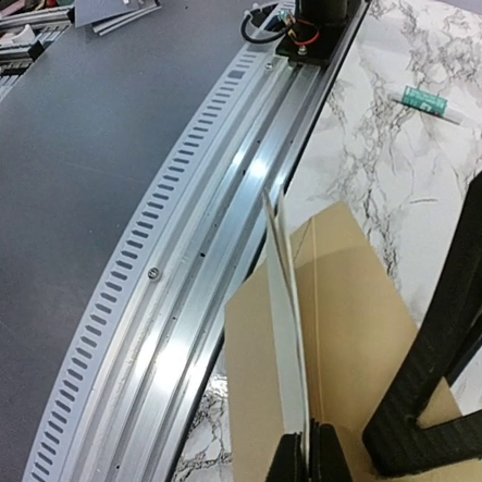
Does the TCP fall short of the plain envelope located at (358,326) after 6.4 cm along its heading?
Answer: no
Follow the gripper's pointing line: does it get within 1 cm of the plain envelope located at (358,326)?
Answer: no
